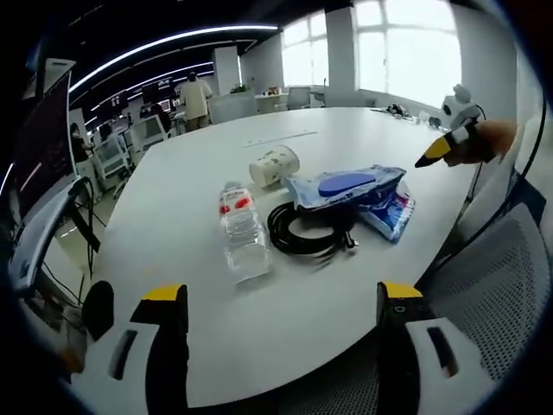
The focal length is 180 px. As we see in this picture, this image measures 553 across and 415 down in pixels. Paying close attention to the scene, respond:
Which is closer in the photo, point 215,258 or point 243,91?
point 215,258

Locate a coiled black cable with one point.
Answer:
[307,232]

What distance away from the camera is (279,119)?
0.900m

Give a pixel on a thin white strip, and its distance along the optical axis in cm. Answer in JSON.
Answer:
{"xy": [278, 138], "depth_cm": 61.4}

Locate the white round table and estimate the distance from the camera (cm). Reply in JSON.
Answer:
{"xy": [173, 190], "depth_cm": 38.5}

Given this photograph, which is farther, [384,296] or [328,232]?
[328,232]

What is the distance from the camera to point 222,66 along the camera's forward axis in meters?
4.187

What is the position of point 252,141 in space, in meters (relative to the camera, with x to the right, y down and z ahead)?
(-0.105, -0.226, 0.612)

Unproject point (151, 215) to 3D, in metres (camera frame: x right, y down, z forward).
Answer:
(-0.276, 0.021, 0.313)

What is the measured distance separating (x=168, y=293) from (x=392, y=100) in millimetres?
2912

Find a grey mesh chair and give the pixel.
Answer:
(492,285)

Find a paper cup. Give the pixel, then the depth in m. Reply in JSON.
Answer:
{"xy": [274, 164], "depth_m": 0.332}

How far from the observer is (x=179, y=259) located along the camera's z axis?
0.744 ft

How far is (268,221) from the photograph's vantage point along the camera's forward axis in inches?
9.99

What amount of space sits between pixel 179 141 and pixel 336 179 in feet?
2.767

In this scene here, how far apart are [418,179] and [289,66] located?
4652mm

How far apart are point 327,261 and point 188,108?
9.497 feet

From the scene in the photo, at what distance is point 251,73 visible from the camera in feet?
16.760

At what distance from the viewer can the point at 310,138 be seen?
59.8 centimetres

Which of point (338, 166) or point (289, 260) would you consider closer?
point (289, 260)

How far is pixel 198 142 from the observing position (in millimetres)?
707

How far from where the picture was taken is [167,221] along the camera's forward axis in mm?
295

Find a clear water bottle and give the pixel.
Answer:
(241, 235)
